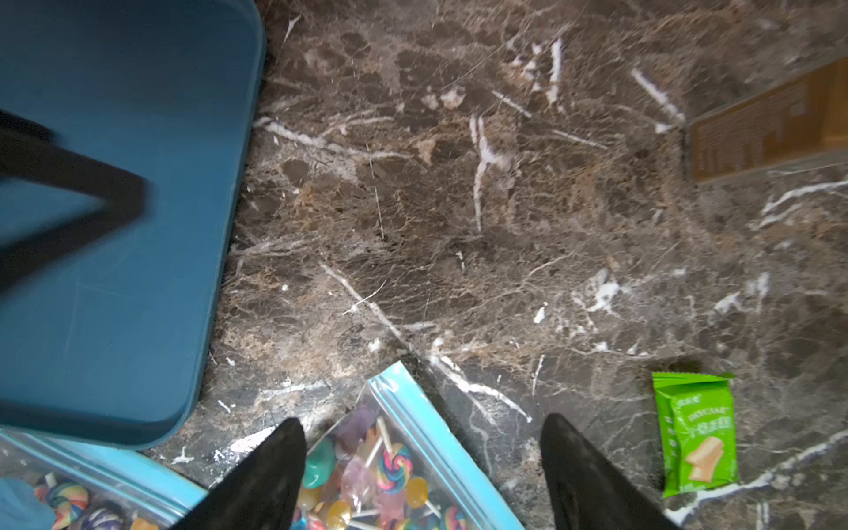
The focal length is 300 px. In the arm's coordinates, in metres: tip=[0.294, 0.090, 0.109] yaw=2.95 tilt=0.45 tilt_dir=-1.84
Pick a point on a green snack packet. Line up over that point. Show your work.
Green snack packet: at (698, 432)
Spot straight below the gripper: (417, 341)
Gap right in the picture ~ 0.181 m
Gap up in the picture ~ -0.051 m
Picture right, in the arm's axes = (cos(yaw), sin(yaw)) = (cos(2.95), sin(2.95)) = (-0.982, 0.190)
Picture up, in the arm's axes = (-sin(yaw), cos(yaw)) = (-0.190, -0.982)
Move = gap right * picture right + gap up * picture up = 0.181 * (-0.982, 0.190) + (-0.051) * (-0.190, -0.982) = (-0.168, 0.084) m
Target = tip + move = (0.294, 0.090) + (-0.168, 0.084) = (0.126, 0.174) m
Length of the move = sqrt((-0.168)**2 + 0.084**2) = 0.188 m
Lined up before the move (within 0.02 m)? 0.188 >= 0.02, so no
